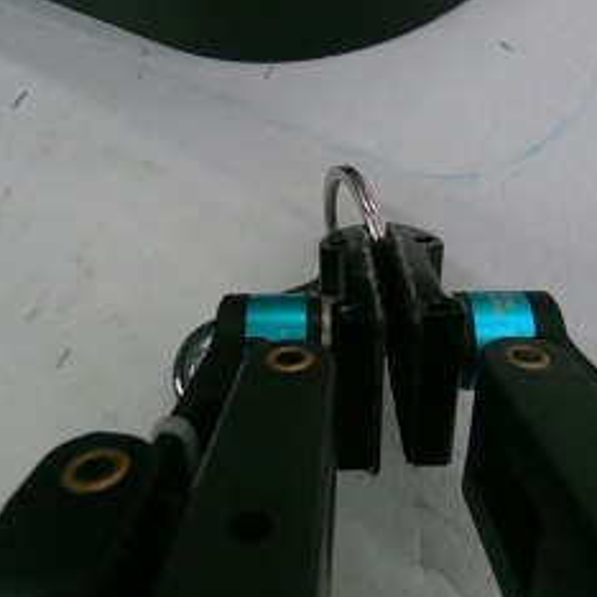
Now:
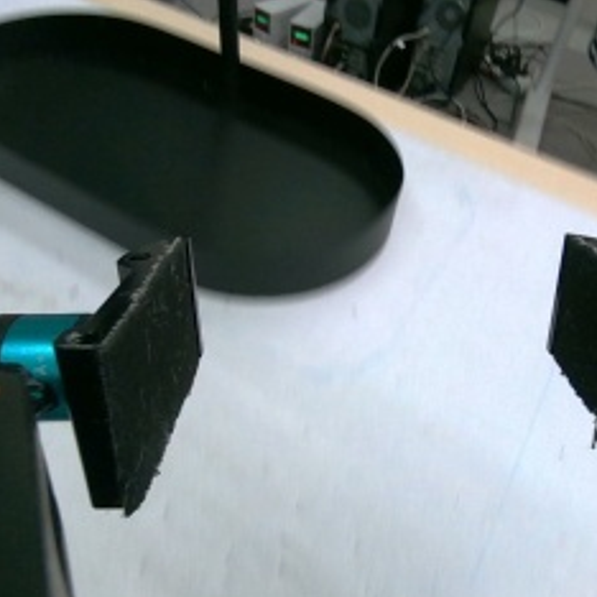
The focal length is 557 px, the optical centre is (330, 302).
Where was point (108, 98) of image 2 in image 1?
out of view
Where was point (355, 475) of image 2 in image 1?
hidden
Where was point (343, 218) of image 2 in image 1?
out of view
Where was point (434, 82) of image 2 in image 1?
out of view
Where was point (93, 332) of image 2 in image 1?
on the gripper
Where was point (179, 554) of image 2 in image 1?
hidden
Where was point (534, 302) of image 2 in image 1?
out of view
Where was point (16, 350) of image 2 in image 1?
on the gripper
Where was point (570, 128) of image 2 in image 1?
out of view
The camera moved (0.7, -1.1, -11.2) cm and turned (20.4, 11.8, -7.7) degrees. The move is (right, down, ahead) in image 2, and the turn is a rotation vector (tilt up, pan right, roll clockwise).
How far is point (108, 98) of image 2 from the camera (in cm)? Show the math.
Match in image 1: out of view, so can't triangulate
Estimated depth ~ 36.6 cm
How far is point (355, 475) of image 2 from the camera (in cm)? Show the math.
Match in image 1: hidden, so can't triangulate
Estimated depth ~ 21.4 cm
